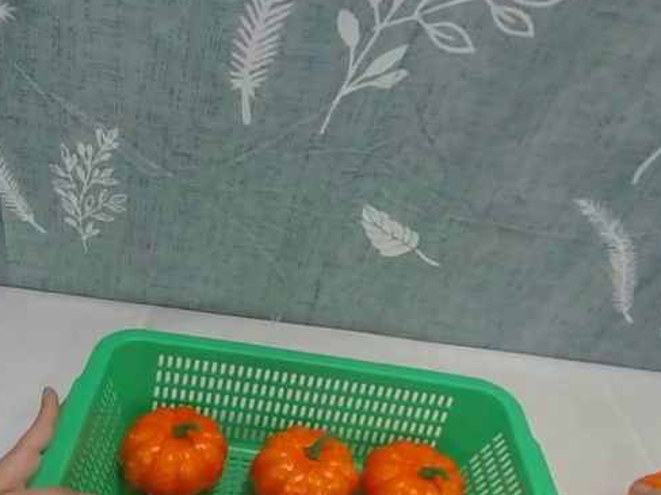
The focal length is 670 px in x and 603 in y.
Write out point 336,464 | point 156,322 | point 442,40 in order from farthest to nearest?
point 156,322
point 442,40
point 336,464

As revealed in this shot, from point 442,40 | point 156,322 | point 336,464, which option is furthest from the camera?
point 156,322

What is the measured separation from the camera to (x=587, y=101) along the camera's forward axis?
2.015 feet

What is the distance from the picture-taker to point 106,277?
0.682m

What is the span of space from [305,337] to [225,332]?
0.087 m

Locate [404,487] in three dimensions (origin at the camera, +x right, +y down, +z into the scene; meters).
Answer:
(0.057, 0.206, 0.517)

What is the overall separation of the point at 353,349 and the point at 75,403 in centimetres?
33.6

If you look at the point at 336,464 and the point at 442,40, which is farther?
the point at 442,40

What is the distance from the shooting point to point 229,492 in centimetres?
52.6

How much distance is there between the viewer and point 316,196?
2.127 feet

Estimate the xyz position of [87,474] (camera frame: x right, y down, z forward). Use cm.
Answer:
(-17.1, 17.9, 45.1)

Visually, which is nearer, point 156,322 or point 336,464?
point 336,464

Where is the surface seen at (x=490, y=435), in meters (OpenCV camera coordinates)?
(0.129, 0.170, 0.557)

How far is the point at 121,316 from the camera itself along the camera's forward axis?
2.288ft

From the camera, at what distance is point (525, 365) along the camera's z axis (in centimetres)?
80.1

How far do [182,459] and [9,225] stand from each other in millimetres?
330

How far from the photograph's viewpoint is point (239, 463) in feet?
1.820

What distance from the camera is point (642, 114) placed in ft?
2.011

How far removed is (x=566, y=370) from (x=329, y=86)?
1.536 feet

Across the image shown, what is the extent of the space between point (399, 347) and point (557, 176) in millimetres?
255

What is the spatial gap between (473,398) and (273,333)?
24.1cm

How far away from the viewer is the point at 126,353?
1.670ft
